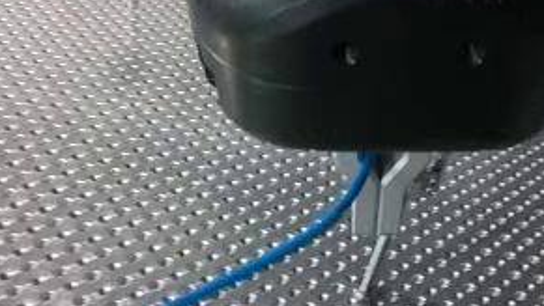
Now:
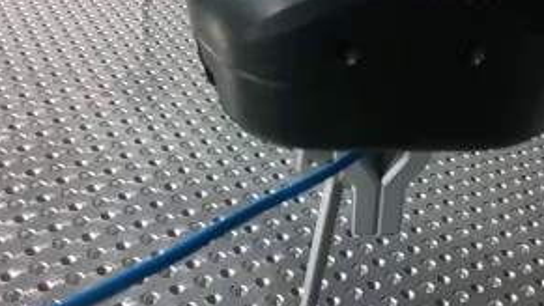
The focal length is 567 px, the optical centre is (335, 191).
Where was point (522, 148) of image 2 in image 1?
hidden
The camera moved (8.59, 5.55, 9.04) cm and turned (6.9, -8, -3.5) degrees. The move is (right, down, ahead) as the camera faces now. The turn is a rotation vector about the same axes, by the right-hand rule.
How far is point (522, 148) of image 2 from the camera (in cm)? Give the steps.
Same point in image 1: hidden, so can't triangulate
Estimated depth ≈ 48.5 cm
